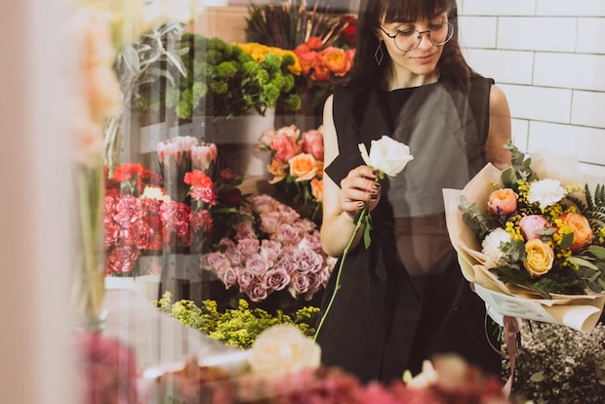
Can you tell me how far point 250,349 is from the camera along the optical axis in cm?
103

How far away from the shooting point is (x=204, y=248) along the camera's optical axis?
3.42 ft

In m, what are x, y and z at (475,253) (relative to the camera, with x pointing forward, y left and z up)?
(1.03, -0.23, -0.07)

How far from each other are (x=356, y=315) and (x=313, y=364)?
0.09 meters

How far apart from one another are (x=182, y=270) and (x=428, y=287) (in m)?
0.32

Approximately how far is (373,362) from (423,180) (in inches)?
9.7

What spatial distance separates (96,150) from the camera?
98 cm

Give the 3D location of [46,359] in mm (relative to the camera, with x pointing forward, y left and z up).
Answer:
(1023, 325, -201)

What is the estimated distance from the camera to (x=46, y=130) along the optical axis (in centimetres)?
99

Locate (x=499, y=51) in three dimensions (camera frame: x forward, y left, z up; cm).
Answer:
(106, -27, 21)

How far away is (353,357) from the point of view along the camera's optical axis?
1020 millimetres

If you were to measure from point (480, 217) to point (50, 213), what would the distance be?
0.55m

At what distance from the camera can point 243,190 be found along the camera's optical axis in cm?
107

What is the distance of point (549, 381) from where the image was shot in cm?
105

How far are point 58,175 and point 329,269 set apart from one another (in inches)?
14.7

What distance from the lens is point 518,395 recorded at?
39.3 inches

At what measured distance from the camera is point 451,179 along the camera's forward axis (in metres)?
1.03

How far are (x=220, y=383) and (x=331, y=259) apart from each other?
0.22 meters
